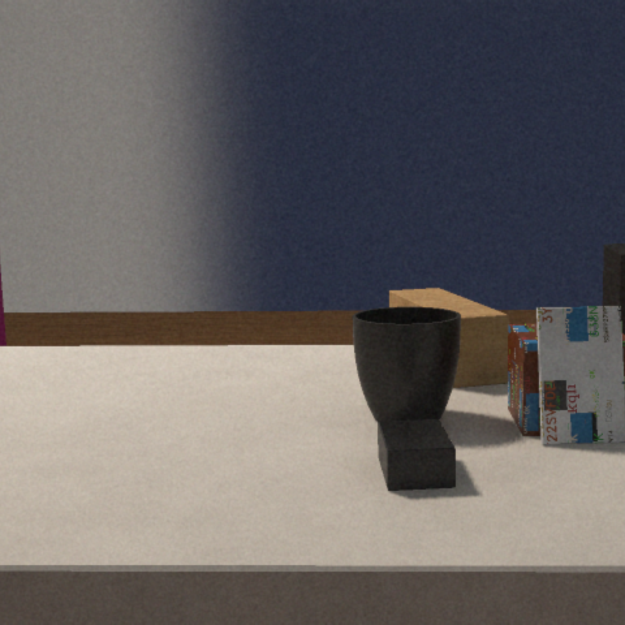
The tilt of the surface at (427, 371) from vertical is 8°.
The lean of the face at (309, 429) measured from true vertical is 90°.
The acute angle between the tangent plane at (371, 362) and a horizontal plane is 84°.
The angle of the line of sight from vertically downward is 81°.
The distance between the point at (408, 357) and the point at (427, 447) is 11.2 cm.
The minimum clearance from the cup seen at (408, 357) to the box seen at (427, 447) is 5.6 cm.
